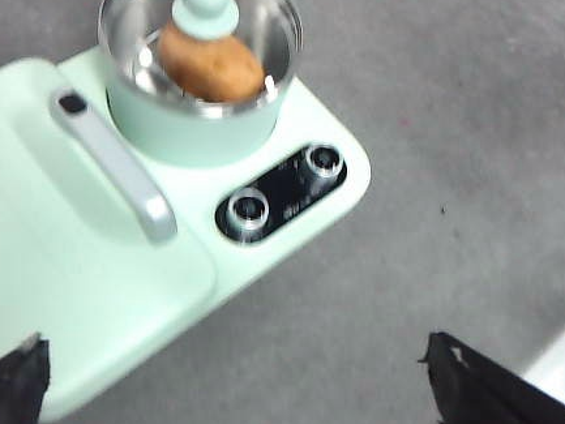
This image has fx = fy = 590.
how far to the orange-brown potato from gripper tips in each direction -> Left by 2 cm / up by 1 cm / forward by 36 cm.
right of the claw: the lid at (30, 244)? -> No.
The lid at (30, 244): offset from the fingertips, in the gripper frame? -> Left by 15 cm / down by 10 cm / forward by 28 cm.
